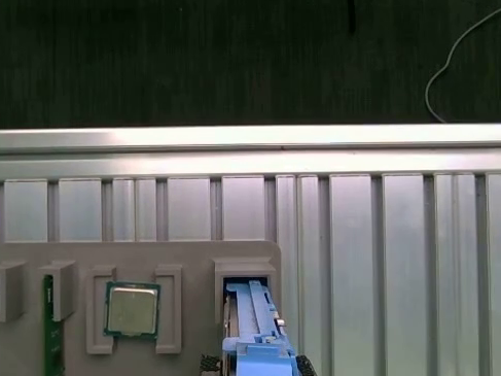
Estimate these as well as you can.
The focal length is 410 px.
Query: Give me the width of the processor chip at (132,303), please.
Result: 3.5 cm
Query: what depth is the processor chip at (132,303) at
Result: 27.4 cm
